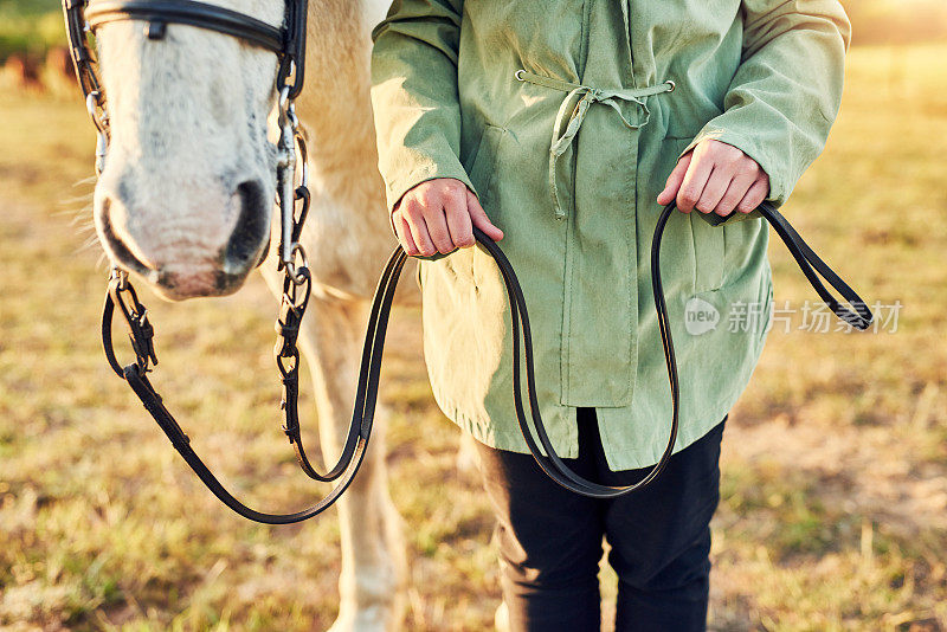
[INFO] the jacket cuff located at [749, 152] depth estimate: 4.2 feet
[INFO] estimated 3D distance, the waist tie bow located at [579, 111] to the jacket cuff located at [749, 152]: 0.7 feet
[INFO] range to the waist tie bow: 4.3 feet
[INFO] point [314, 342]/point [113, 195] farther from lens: point [314, 342]
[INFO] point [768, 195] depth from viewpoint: 4.3 feet
